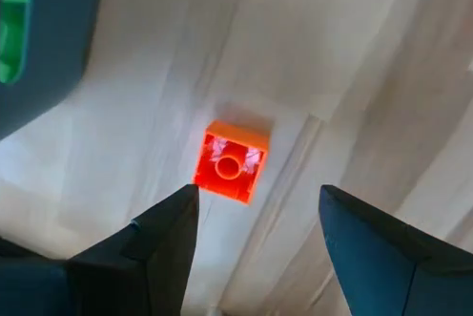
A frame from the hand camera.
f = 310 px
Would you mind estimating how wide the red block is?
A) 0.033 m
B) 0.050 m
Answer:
A
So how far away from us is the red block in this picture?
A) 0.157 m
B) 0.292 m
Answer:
A
